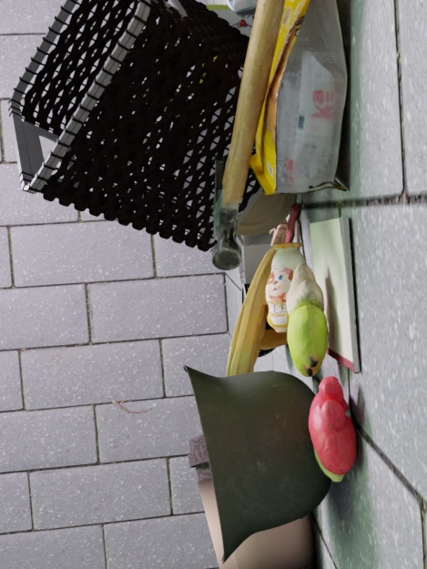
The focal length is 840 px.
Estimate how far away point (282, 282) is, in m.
0.99
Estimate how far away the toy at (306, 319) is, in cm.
90.0
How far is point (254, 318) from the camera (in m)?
1.11
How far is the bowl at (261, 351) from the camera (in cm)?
134.7
